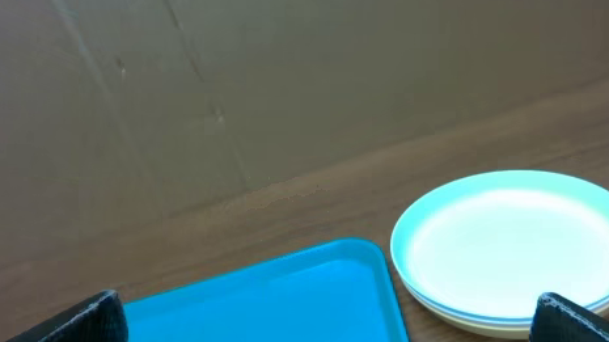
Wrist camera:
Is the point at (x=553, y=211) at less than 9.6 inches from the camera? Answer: No.
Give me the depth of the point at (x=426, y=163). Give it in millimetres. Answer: 528 millimetres.
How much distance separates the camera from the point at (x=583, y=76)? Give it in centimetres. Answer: 56.6 centimetres.
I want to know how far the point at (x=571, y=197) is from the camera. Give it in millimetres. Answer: 352 millimetres.
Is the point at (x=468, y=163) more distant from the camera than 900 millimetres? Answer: No.
